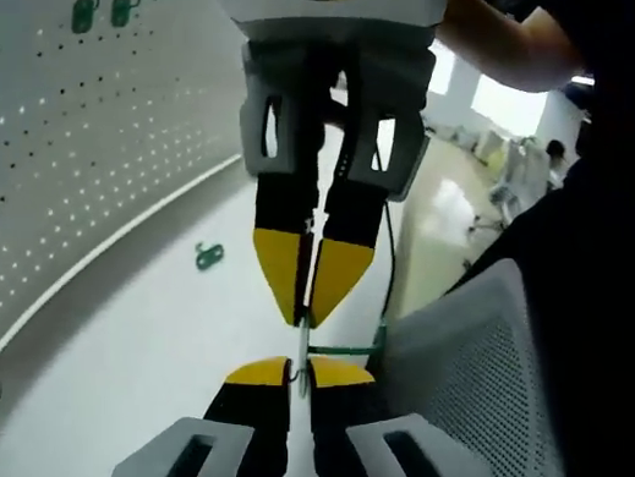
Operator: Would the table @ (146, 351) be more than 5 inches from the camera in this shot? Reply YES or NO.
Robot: YES
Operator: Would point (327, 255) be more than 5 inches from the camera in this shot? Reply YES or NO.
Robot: NO
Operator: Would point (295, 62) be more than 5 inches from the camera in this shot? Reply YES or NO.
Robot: NO
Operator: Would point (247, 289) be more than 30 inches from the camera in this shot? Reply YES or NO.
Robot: NO
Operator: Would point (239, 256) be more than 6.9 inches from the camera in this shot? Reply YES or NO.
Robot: YES
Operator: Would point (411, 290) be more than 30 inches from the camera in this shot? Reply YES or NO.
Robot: YES
